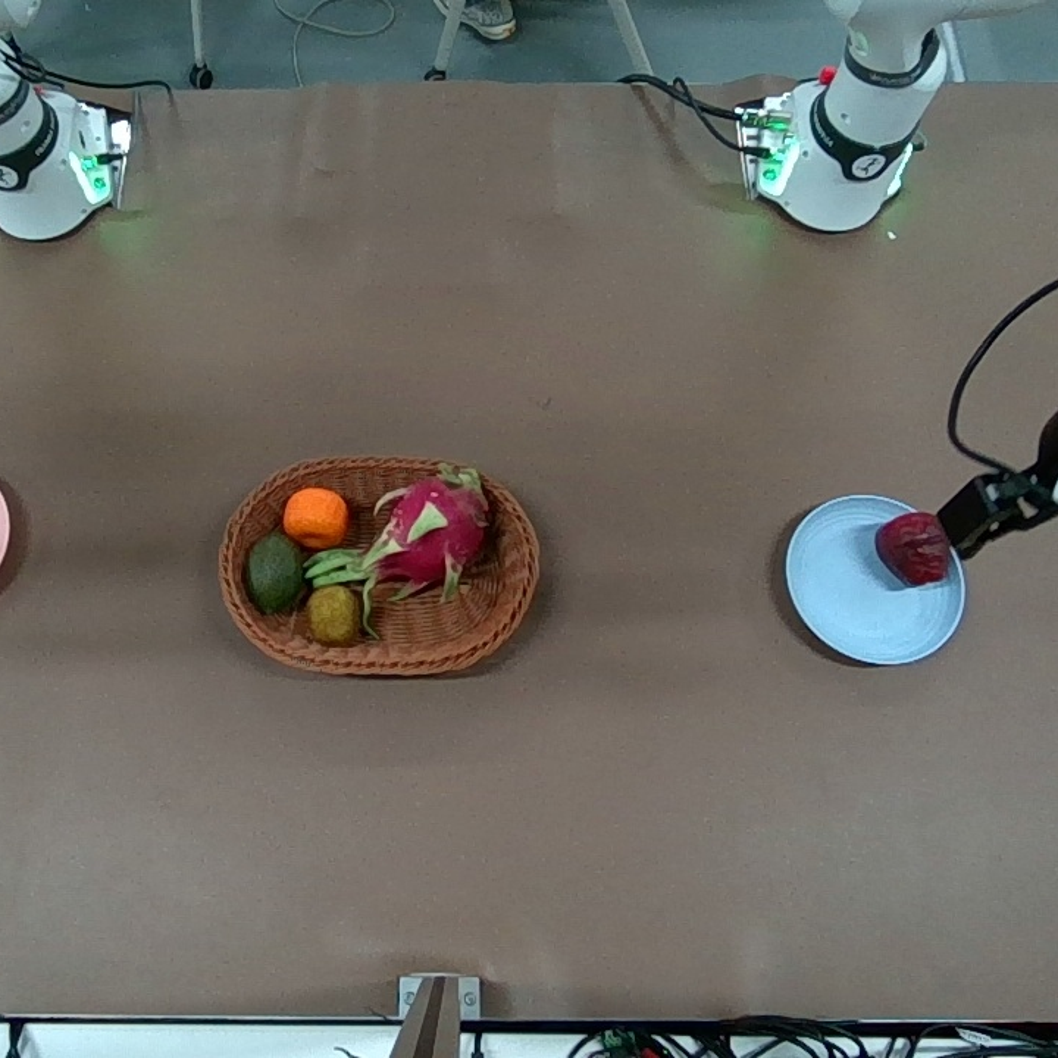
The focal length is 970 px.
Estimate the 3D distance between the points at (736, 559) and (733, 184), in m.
0.54
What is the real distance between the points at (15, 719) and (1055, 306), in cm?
135.5
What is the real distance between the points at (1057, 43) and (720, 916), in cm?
256.2
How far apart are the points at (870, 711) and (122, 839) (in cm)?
81.7
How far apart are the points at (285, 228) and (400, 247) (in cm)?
15.9
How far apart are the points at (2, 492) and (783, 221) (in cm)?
106.0
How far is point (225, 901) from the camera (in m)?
1.00
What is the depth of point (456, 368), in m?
1.22
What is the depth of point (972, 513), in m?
0.61
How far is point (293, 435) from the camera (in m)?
1.19
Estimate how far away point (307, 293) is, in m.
1.26
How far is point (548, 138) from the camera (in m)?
1.33
